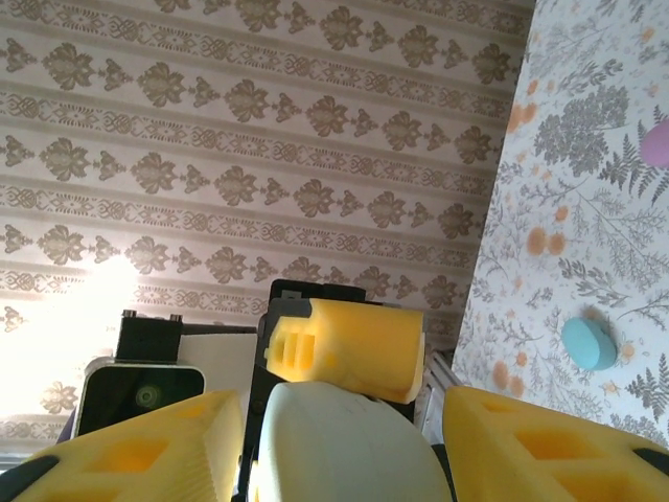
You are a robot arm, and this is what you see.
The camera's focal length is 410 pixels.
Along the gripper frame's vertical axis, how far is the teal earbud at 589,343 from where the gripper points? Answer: Down by 19.3 centimeters
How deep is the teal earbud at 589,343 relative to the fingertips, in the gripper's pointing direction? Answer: Around 26.8 centimeters
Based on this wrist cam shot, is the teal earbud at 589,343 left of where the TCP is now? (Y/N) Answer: N
